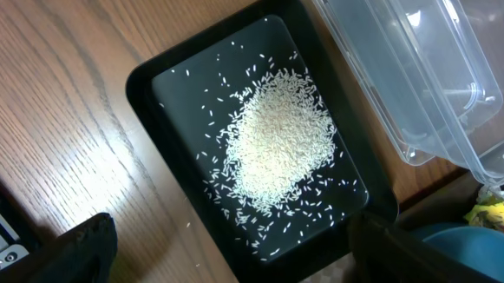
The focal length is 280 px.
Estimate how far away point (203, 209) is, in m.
0.312
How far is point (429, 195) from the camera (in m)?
0.340
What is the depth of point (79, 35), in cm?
28.3
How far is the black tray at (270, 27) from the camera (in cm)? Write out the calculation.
Actual size ≈ 29.1 cm
Edges: (204, 31), (330, 262)
Apparent size = √((330 − 204)² + (262 − 31)²) = 263 px
Distance from the camera = focal length × actual size ÷ apparent size = 280 × 29.1 ÷ 263 = 31.0 cm
